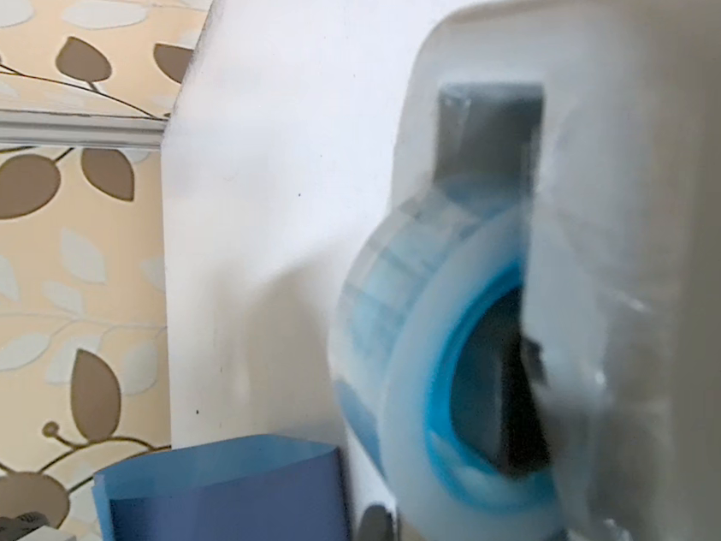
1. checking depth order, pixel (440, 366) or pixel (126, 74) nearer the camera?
pixel (440, 366)
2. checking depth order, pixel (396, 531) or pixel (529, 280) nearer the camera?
pixel (529, 280)
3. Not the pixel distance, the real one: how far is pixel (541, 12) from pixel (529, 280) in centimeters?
2.9 centimetres
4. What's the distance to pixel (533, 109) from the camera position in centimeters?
6.4 centimetres
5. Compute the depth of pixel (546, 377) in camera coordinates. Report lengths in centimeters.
6.7 centimetres
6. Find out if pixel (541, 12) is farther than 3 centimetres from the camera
yep
